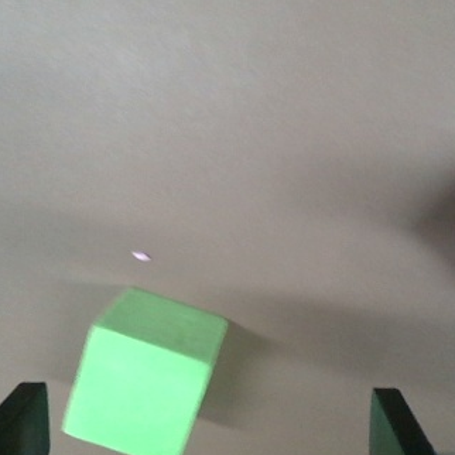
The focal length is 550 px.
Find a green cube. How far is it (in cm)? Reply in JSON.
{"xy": [144, 376], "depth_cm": 25.5}
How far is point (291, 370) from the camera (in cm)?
30.9
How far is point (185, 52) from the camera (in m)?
0.28
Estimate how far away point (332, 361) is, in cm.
30.6
